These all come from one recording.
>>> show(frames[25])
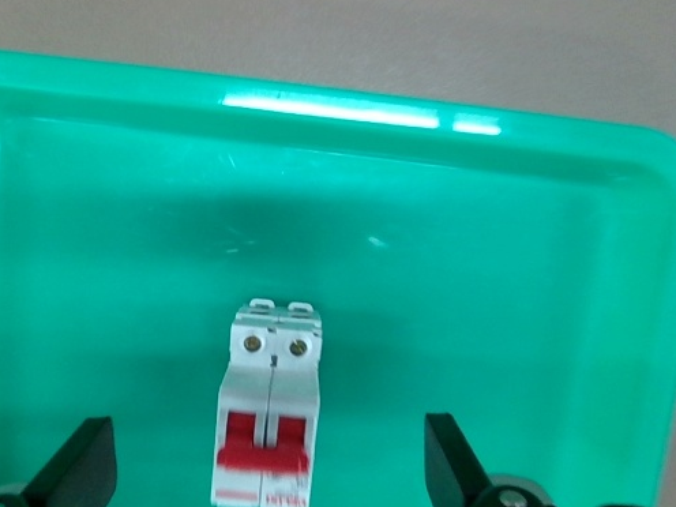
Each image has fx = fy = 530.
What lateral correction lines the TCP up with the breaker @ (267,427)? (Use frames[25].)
Left 2 mm.
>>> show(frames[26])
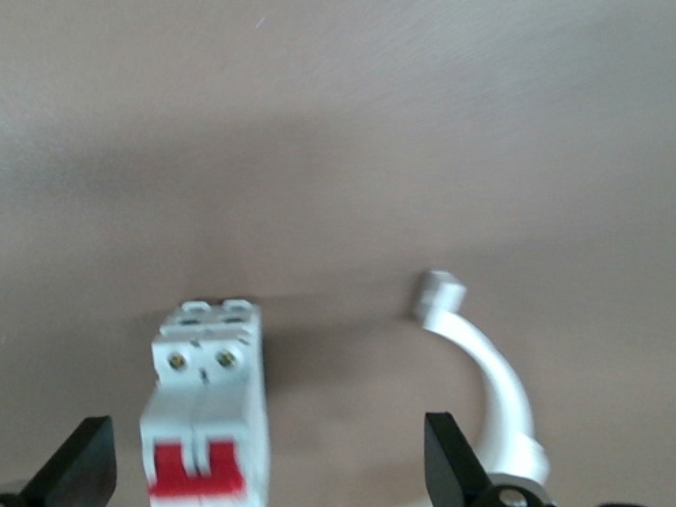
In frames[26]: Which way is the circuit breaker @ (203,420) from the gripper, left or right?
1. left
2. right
1. left
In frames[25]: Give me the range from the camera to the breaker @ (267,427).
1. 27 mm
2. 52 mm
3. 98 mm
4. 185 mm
4. 185 mm
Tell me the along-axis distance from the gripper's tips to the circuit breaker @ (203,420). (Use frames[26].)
7 mm.
